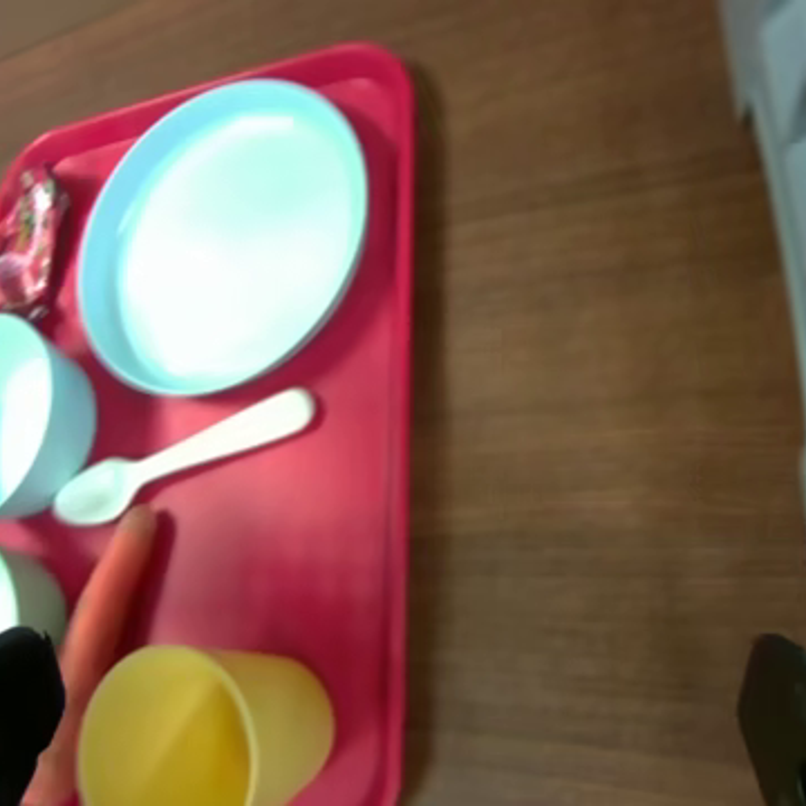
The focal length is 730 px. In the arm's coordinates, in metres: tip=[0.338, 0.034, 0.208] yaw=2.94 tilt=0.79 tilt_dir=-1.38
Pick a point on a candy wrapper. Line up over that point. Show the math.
Candy wrapper: pixel (21, 289)
Spot straight below the gripper: (589, 635)
Error right in the image ≈ -0.331 m
Error up in the image ≈ 0.200 m
Image right, in the arm's axes = (cos(yaw), sin(yaw)) = (cos(2.94), sin(2.94)) = (-0.980, 0.200)
Image up, in the arm's axes = (-sin(yaw), cos(yaw)) = (-0.200, -0.980)
Move = error right × image right + error up × image up = -0.331 × (-0.980, 0.200) + 0.200 × (-0.200, -0.980) = (0.284, -0.262) m
Goal = tip + move = (0.338, 0.034) + (0.284, -0.262) = (0.622, -0.228) m
Length of the move = √(0.284² + (-0.262)²) = 0.386 m
Already lined up (within 0.02 m)? 0.386 ≥ 0.02, so no
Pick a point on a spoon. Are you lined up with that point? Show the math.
Spoon: pixel (95, 495)
Spot straight below the gripper: (589, 635)
Error right in the image ≈ -0.254 m
Error up in the image ≈ 0.068 m
Image right, in the arm's axes = (cos(yaw), sin(yaw)) = (cos(2.94), sin(2.94)) = (-0.980, 0.200)
Image up, in the arm's axes = (-sin(yaw), cos(yaw)) = (-0.200, -0.980)
Move = error right × image right + error up × image up = -0.254 × (-0.980, 0.200) + 0.068 × (-0.200, -0.980) = (0.235, -0.117) m
Goal = tip + move = (0.338, 0.034) + (0.235, -0.117) = (0.573, -0.083) m
Length of the move = √(0.235² + (-0.117)²) = 0.263 m
Lined up (within 0.02 m)? 0.263 ≥ 0.02, so no
